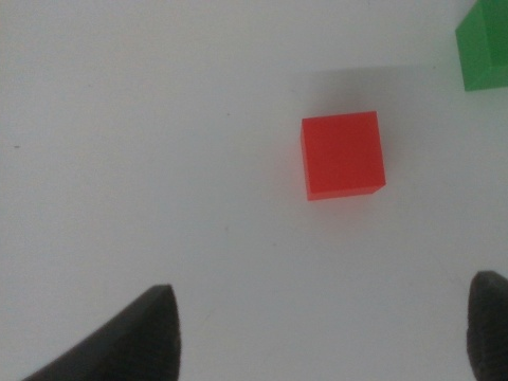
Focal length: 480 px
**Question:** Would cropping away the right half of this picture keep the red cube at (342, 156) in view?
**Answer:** no

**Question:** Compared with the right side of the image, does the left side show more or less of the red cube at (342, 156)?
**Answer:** less

